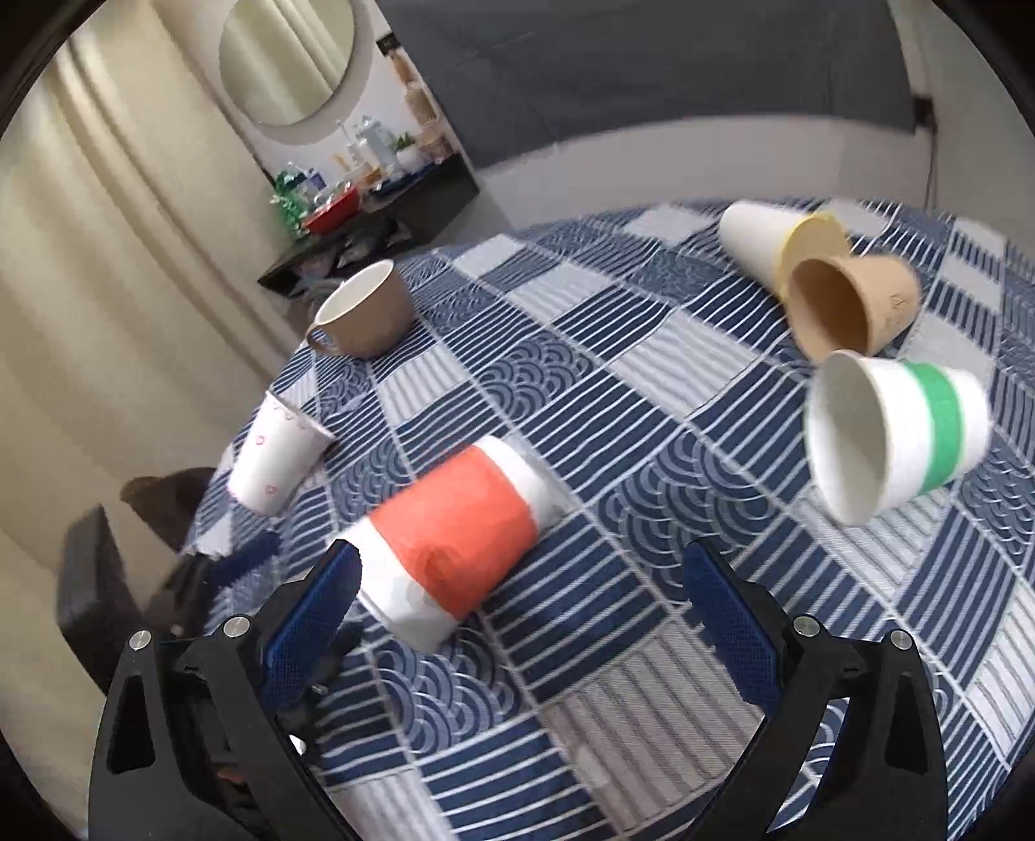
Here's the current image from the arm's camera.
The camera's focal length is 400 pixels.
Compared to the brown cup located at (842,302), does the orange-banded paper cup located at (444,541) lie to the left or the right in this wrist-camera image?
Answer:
Left.
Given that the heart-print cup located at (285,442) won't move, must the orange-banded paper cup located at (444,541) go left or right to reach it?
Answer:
Left.
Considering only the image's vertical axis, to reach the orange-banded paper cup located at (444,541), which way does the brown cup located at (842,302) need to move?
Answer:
Down.
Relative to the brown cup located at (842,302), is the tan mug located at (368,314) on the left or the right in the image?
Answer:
Left.
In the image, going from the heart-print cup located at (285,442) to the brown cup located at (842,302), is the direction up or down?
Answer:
Up.
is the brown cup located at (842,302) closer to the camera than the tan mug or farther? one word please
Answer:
Closer.
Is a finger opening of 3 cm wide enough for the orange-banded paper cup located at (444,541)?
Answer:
No.
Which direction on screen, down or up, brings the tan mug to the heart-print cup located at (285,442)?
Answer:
Down.
